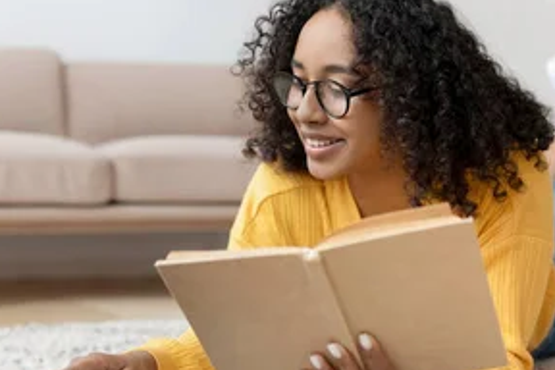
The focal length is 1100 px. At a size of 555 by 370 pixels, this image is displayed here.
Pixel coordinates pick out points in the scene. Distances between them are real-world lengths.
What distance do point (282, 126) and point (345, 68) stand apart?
7.8 inches

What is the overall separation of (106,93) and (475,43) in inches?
89.9

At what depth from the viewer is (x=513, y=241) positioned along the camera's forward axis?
4.33 ft

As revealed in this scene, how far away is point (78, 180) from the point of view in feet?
9.39

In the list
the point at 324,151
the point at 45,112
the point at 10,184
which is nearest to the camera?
the point at 324,151

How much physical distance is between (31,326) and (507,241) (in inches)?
53.6

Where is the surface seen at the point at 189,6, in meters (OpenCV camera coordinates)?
(-0.31, -0.64, 3.93)

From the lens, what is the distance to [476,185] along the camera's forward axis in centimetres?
140

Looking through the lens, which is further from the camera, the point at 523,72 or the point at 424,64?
the point at 523,72

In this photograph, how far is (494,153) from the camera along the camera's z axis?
1.35 meters

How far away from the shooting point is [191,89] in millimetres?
3586

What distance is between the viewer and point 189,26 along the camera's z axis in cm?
394

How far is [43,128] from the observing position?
344 cm

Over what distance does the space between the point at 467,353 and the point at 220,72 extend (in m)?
2.71

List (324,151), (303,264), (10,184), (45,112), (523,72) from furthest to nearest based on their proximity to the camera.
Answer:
(523,72) > (45,112) > (10,184) > (324,151) > (303,264)

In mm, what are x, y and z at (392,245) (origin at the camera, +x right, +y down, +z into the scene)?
(100, 53, 954)

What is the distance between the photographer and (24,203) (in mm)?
2824

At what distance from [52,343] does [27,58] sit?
5.27ft

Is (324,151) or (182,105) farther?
(182,105)

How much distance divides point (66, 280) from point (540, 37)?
209cm

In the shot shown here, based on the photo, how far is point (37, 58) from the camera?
3528 mm

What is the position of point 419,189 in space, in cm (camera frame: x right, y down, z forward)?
(18, 1, 136)
